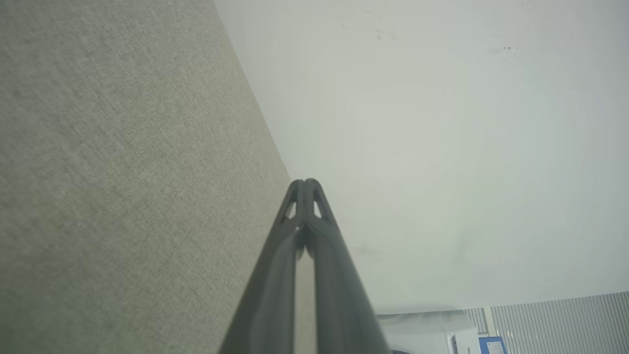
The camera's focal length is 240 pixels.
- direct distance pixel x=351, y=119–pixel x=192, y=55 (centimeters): 44.0
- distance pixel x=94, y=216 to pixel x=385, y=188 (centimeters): 70.4
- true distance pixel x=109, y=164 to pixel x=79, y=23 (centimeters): 9.2
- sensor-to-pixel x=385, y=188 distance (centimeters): 74.7
